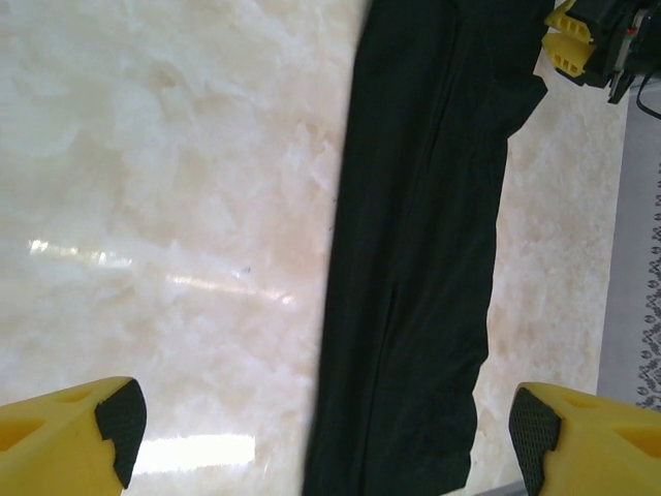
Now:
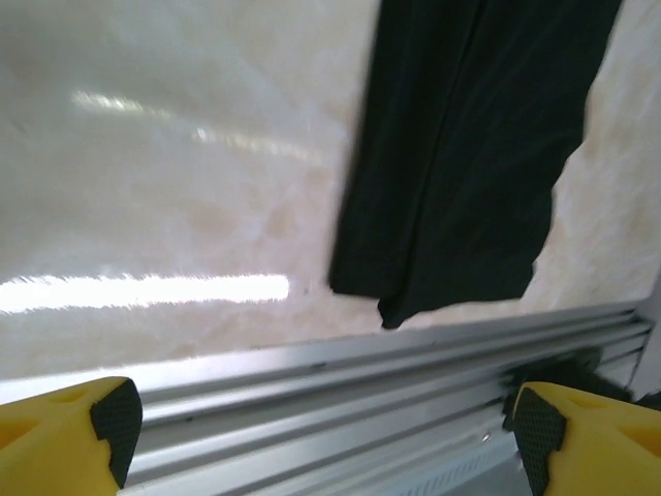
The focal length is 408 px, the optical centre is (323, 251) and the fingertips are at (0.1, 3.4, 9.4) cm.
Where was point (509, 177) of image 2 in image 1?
[435, 391]
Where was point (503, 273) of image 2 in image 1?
[443, 473]
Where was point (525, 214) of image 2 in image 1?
[453, 419]
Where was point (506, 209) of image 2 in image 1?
[436, 416]
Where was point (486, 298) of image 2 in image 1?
[434, 493]
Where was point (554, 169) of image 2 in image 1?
[470, 381]
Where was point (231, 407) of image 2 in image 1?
out of view
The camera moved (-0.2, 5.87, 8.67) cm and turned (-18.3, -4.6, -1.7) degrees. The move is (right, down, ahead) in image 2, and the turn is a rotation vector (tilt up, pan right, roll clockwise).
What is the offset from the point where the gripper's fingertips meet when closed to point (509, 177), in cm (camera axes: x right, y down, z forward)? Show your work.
In image 1: (435, 391)
Lens distortion: small
With the camera's turn undone = (435, 391) rotated by (18.3, 4.6, 1.7) degrees = (462, 261)
Shift in y = 261 - 177 = 84 px
Pixels from centre = 261 - 251 = 10 px
Depth = (focal length * move down - pixels from centre * move ahead) / shift = (408 * 5.87 - 10 * 8.67) / 84 = (2394.96 - 86.7) / 84 = 2308.26 / 84 = 27.5 cm
Right of the camera = (x - centre x) * depth / focal length = (509 - 323) * 27.5 / 408 = 12.5 cm
Down from the camera = (y - centre y) * depth / focal length = (177 - 251) * 27.5 / 408 = -5.0 cm
Offset = (right, down, depth) - fingertips = (12.5, -5.0, 27.5) - (0.1, 3.4, 9.4) = (12.4, -8.4, 18.1) cm
Between the fingers? no
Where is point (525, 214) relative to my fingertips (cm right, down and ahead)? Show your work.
In image 1: (453, 419)
Lens distortion: small
With the camera's turn undone = (453, 419) rotated by (18.3, 4.6, 1.7) degrees = (476, 287)
Shift in y = 287 - 214 = 73 px
Pixels from centre = 287 - 251 = 36 px
Depth = (focal length * move down - pixels from centre * move ahead) / shift = (408 * 5.87 - 36 * 8.67) / 73 = (2394.96 - 312.12) / 73 = 2082.84 / 73 = 28.5 cm
Right of the camera = (x - centre x) * depth / focal length = (525 - 323) * 28.5 / 408 = 14.1 cm
Down from the camera = (y - centre y) * depth / focal length = (214 - 251) * 28.5 / 408 = -2.6 cm
Offset = (right, down, depth) - fingertips = (14.1, -2.6, 28.5) - (0.1, 3.4, 9.4) = (14.0, -6.0, 19.1) cm
Between the fingers? no
